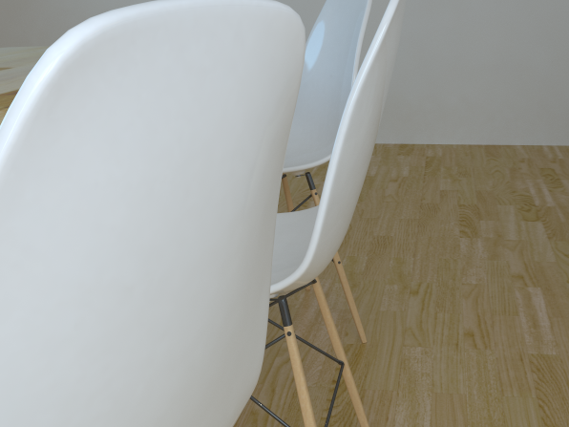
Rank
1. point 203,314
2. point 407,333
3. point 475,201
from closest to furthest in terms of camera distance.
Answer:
point 203,314
point 407,333
point 475,201

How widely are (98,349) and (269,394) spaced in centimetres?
145

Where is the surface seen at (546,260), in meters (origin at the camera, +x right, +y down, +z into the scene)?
(0.85, 0.15, 2.71)

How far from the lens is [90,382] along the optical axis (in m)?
0.53

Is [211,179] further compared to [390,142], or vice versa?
[390,142]

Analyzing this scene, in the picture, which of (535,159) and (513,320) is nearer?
(513,320)

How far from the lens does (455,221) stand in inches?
125

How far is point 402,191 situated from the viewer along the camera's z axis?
11.9ft

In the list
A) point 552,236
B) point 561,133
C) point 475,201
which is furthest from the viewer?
point 561,133

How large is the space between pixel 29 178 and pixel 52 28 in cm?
466

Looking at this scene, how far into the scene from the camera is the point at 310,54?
90.4 inches

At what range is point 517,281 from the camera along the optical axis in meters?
2.54

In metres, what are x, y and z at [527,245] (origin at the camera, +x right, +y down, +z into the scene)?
(0.83, 0.11, 2.87)

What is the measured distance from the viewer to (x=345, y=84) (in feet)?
6.86

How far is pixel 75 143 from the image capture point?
0.44m

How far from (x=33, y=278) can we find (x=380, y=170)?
142 inches

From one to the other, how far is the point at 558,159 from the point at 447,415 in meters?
2.63

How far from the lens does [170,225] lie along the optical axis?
53 centimetres

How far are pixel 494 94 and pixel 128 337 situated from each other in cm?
416

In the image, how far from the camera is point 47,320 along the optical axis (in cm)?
48

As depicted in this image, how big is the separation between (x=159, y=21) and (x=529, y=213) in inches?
116

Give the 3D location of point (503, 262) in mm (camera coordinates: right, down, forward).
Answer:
(705, 157, 2710)

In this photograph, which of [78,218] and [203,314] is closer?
[78,218]
